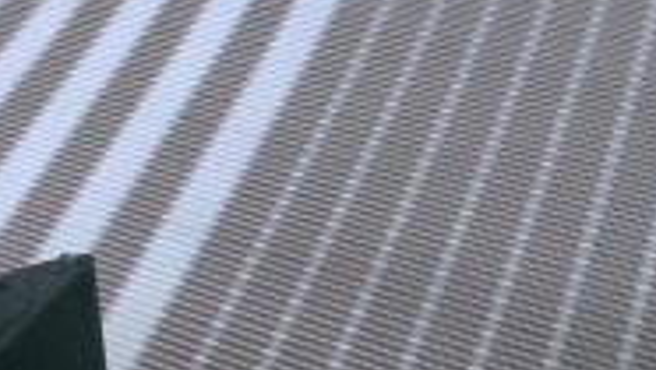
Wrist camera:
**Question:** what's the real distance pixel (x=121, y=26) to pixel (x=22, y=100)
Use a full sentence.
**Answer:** The straight-line distance between pixel (x=121, y=26) and pixel (x=22, y=100) is 3.1 centimeters.

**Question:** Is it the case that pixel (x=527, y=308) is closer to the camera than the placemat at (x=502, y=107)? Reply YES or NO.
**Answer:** YES

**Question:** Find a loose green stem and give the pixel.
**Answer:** I can't answer that: there isn't a loose green stem in the photo.

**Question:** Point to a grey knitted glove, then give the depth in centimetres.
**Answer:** No grey knitted glove in view, so I can't say.

